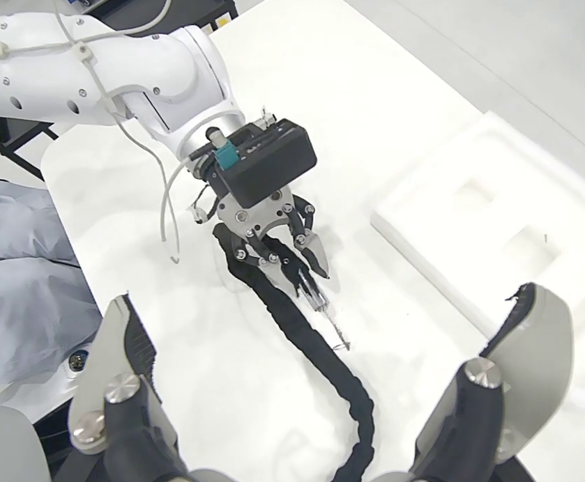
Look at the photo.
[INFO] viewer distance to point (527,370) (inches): 3
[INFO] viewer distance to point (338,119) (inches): 20
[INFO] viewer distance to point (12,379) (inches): 26
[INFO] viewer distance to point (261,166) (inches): 10
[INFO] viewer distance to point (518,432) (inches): 3
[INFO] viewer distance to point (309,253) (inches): 13
